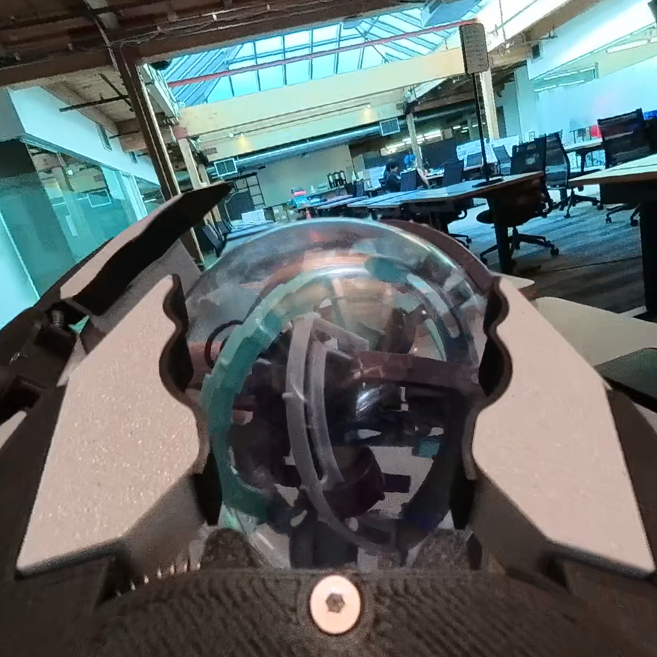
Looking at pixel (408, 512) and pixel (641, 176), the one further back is pixel (641, 176).
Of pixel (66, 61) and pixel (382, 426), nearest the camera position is pixel (382, 426).
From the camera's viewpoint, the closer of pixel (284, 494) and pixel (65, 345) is pixel (284, 494).
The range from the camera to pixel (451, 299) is 14.5 cm.
